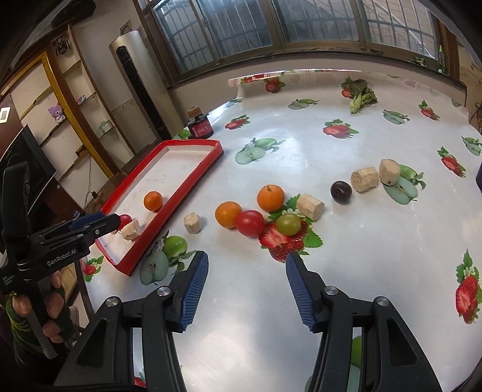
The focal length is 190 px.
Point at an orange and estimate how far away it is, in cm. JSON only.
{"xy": [226, 213], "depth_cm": 22.3}
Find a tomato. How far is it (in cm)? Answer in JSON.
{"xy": [250, 222], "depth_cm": 20.6}
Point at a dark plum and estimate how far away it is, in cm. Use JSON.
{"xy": [340, 191], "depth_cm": 20.2}
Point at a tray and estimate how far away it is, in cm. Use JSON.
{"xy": [174, 166], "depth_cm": 38.9}
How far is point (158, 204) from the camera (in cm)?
29.8
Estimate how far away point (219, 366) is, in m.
0.13
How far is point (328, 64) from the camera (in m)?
0.87
